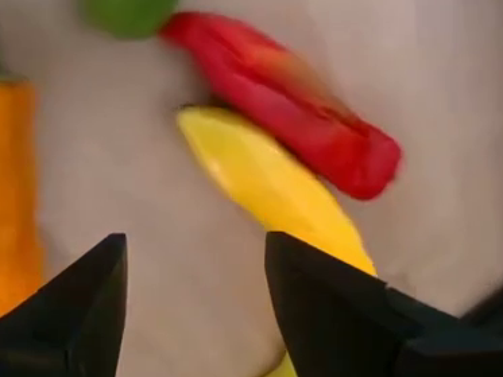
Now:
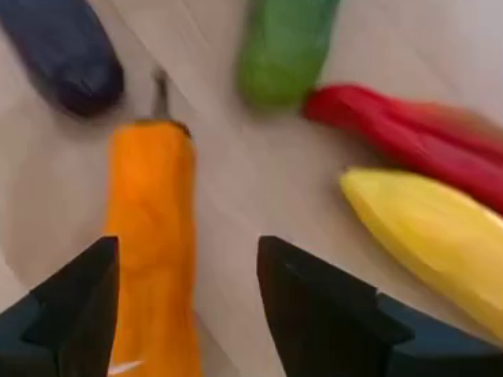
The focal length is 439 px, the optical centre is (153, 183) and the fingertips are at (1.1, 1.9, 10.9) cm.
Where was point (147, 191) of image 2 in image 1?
out of view
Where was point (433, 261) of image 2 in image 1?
[236, 194]
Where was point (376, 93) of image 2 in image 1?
[225, 34]
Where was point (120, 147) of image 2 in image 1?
out of view
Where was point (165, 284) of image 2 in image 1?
[6, 237]
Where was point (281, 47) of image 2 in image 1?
out of view
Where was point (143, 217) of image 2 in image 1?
out of view
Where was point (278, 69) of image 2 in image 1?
[127, 8]
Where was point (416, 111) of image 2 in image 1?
[254, 59]
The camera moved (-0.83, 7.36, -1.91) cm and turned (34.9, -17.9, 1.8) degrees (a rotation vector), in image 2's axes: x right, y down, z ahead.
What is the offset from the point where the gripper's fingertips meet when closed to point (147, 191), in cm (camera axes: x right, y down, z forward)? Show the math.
In image 1: out of view, so can't triangulate
Depth ≈ 14.2 cm
Right of the camera = (x - centre x) * depth / focal length = (147 - 153) * 14.2 / 439 = -0.2 cm
Down from the camera = (y - centre y) * depth / focal length = (191 - 183) * 14.2 / 439 = 0.3 cm
Offset = (right, down, depth) - fingertips = (-0.2, 0.3, 14.2) - (1.1, 1.9, 10.9) = (-1.3, -1.6, 3.3) cm
Would the fingertips close on that exact spot? no
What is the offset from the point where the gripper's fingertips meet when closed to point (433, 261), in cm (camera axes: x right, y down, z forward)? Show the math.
In image 1: (236, 194)
Lens distortion: small
Without the rotation = (236, 194) rotated by (-34.9, 17.9, -1.8) degrees = (448, 528)
Parallax in y = 528 - 261 = 267 px
Pixels from centre = 528 - 183 = 345 px
Depth = (focal length * move down - pixels from centre * move ahead) / parallax = (439 * 7.36 - 345 * (-1.91)) / 267 = (3231.04 - (-658.95)) / 267 = 3889.99 / 267 = 14.6 cm
Right of the camera = (x - centre x) * depth / focal length = (433 - 153) * 14.6 / 439 = 9.3 cm
Down from the camera = (y - centre y) * depth / focal length = (261 - 183) * 14.6 / 439 = 2.6 cm
Offset = (right, down, depth) - fingertips = (9.3, 2.6, 14.6) - (1.1, 1.9, 10.9) = (8.2, 0.7, 3.7) cm
Would the fingertips close on that exact spot? no
